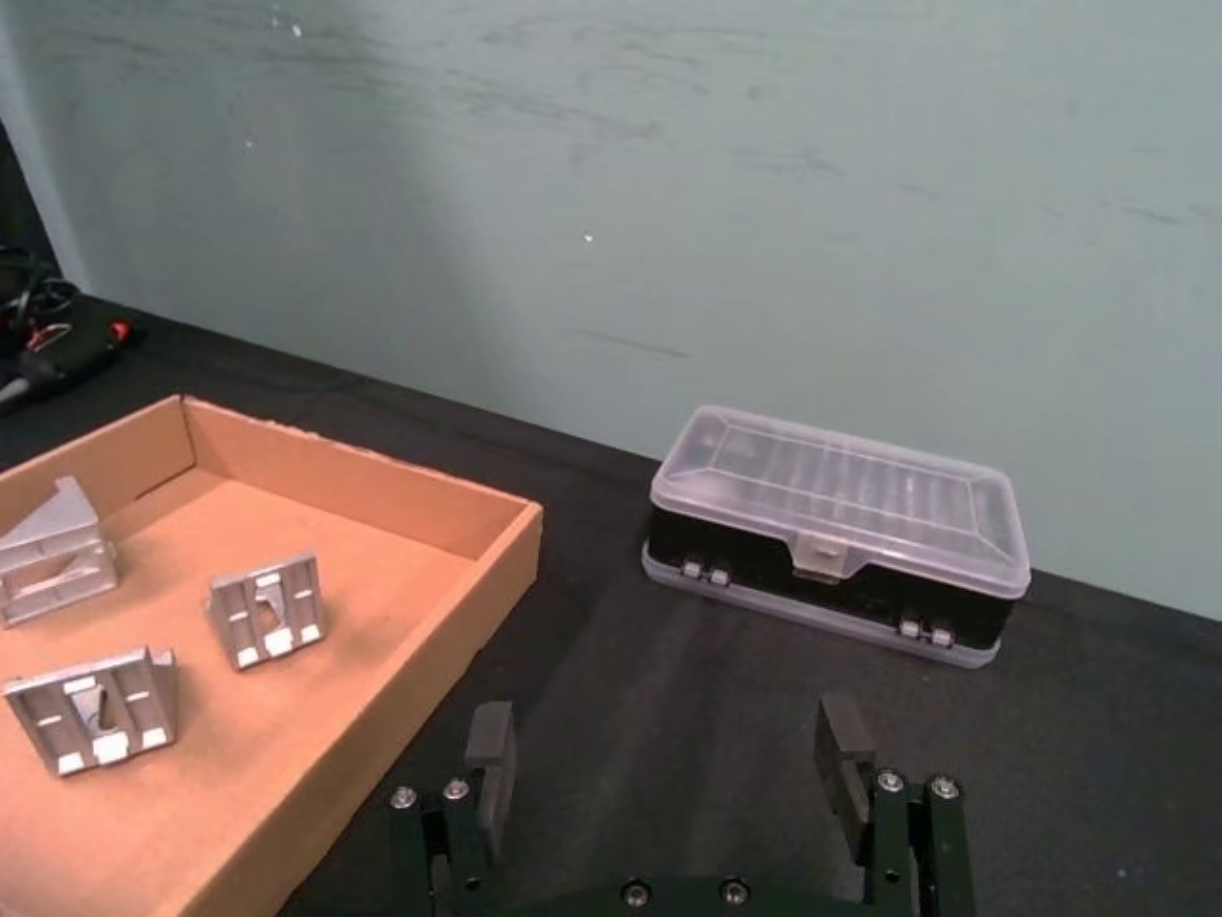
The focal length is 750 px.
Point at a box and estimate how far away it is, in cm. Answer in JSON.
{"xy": [881, 543], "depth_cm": 30.4}
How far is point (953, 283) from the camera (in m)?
0.581
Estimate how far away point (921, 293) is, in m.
0.595
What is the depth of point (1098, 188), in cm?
51.5
